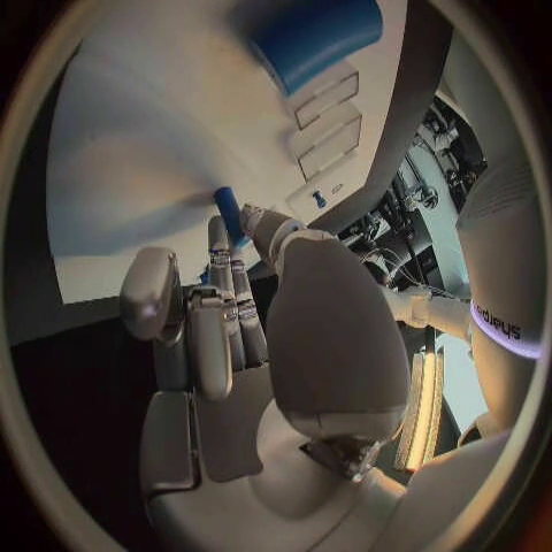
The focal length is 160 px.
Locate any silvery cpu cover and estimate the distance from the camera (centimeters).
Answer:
I'd need a view that shows the silvery cpu cover, and this one doesn't.
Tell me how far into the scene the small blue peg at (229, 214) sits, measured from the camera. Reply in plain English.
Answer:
The distance between the lens and the small blue peg at (229, 214) is 11.7 centimeters.
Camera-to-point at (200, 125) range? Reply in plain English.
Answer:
The point at (200, 125) appears at a camera distance of 7.2 centimeters.
